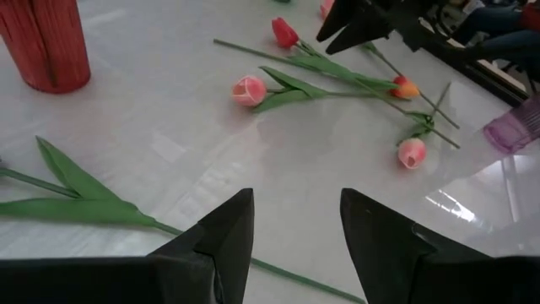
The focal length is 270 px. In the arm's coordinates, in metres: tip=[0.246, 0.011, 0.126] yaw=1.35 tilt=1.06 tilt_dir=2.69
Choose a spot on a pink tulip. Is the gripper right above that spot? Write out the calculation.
Pink tulip: at (250, 88)
Spot straight below the gripper: (221, 279)
Offset right in the image: about -0.001 m
Offset up in the image: about 0.174 m
Image right, in the arm's axes = (cos(yaw), sin(yaw)) = (cos(1.35), sin(1.35)) = (0.219, 0.976)
Image up, in the arm's axes = (-sin(yaw), cos(yaw)) = (-0.976, 0.219)
Move = offset right * image right + offset up * image up = -0.001 * (0.219, 0.976) + 0.174 * (-0.976, 0.219) = (-0.170, 0.037) m
Target = tip + move = (0.246, 0.011) + (-0.170, 0.037) = (0.076, 0.048) m
Distance to move = sqrt((-0.170)^2 + 0.037^2) = 0.174 m
Lined up (within 0.02 m)? 0.174 >= 0.02, so no
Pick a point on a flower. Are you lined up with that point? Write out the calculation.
Flower: at (288, 38)
Spot straight below the gripper: (221, 279)
Offset right in the image: about 0.053 m
Offset up in the image: about 0.331 m
Image right, in the arm's axes = (cos(yaw), sin(yaw)) = (cos(1.35), sin(1.35)) = (0.219, 0.976)
Image up, in the arm's axes = (-sin(yaw), cos(yaw)) = (-0.976, 0.219)
Move = offset right * image right + offset up * image up = 0.053 * (0.219, 0.976) + 0.331 * (-0.976, 0.219) = (-0.311, 0.124) m
Target = tip + move = (0.246, 0.011) + (-0.311, 0.124) = (-0.065, 0.135) m
Distance to move = sqrt((-0.311)^2 + 0.124^2) = 0.335 m
Lined up (within 0.02 m)? 0.335 >= 0.02, so no
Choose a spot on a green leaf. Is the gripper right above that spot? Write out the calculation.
Green leaf: at (98, 211)
Spot straight below the gripper: (221, 279)
Offset right in the image: about -0.096 m
Offset up in the image: about 0.035 m
Image right, in the arm's axes = (cos(yaw), sin(yaw)) = (cos(1.35), sin(1.35)) = (0.219, 0.976)
Image up, in the arm's axes = (-sin(yaw), cos(yaw)) = (-0.976, 0.219)
Move = offset right * image right + offset up * image up = -0.096 * (0.219, 0.976) + 0.035 * (-0.976, 0.219) = (-0.055, -0.086) m
Target = tip + move = (0.246, 0.011) + (-0.055, -0.086) = (0.191, -0.075) m
Distance to move = sqrt((-0.055)^2 + (-0.086)^2) = 0.102 m
Lined up (within 0.02 m)? 0.102 >= 0.02, so no
